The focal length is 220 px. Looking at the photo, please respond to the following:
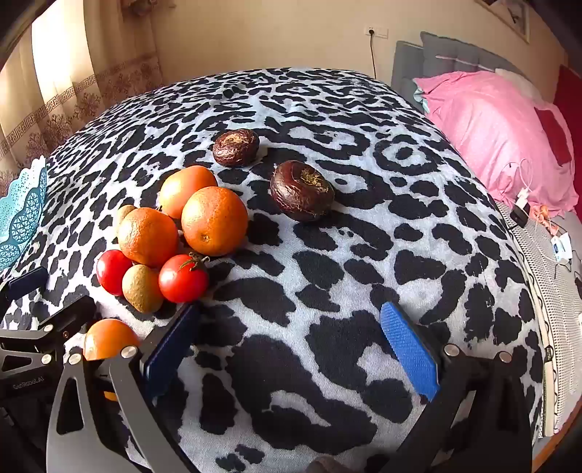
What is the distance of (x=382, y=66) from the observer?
1.141 meters

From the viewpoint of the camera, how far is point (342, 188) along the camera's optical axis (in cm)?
16.2

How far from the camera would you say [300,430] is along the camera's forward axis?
74mm

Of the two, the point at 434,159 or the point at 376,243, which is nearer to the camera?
the point at 376,243

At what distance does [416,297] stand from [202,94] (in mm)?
423

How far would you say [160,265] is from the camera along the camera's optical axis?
0.375 feet

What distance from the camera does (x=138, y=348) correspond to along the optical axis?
6.5 centimetres

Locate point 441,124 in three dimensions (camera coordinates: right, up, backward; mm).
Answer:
(850, 648, -913)

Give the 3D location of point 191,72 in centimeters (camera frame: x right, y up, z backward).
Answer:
(-71.4, 122.5, -117.4)

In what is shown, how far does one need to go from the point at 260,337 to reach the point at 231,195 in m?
0.076

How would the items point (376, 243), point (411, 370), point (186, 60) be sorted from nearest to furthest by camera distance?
1. point (411, 370)
2. point (376, 243)
3. point (186, 60)

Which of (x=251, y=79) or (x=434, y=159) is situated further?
(x=251, y=79)

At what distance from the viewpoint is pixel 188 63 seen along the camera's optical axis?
1112mm

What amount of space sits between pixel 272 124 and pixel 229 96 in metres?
0.137

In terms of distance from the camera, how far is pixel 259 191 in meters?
0.161

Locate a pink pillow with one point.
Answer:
(501, 134)

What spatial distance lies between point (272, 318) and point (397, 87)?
1.767 metres

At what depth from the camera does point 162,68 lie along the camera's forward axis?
3.572ft
